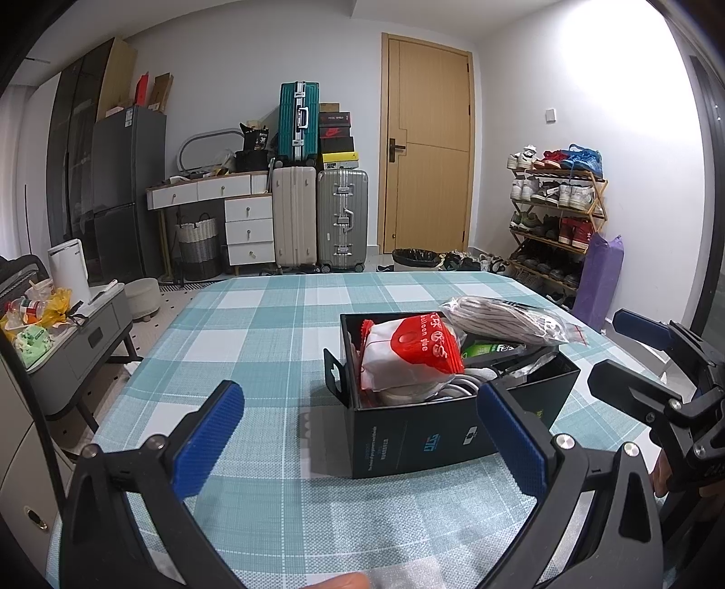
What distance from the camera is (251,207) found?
67.27 inches

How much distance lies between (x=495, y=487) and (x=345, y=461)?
114 mm

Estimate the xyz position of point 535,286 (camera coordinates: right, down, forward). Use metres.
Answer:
(1.164, -0.099, 1.597)

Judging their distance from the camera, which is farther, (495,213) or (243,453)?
(495,213)

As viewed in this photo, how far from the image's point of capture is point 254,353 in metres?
0.305

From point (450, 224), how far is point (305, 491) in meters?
2.672

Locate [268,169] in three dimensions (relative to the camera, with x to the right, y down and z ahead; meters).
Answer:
(-0.636, -0.906, 1.684)

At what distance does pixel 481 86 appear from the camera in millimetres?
1917

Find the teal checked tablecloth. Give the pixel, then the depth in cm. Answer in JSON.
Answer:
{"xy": [254, 326], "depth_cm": 36.3}

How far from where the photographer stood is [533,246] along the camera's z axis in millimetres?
1623

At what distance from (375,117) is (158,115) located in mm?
1867

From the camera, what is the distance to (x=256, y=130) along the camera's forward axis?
153.2 centimetres

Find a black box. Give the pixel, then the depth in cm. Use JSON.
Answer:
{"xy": [421, 435], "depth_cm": 15.3}

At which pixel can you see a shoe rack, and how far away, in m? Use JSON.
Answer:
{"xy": [557, 217], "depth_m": 1.359}

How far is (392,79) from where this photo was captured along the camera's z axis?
6.074 ft

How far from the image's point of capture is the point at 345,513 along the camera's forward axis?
140mm

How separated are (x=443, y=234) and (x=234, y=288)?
2384mm

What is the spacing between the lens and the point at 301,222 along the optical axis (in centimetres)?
180.3

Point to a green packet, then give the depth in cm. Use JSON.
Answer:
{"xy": [490, 350], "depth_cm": 18.3}

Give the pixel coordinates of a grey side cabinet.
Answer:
[81,335]

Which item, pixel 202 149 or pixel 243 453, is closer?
pixel 243 453

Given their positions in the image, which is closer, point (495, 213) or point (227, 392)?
point (227, 392)
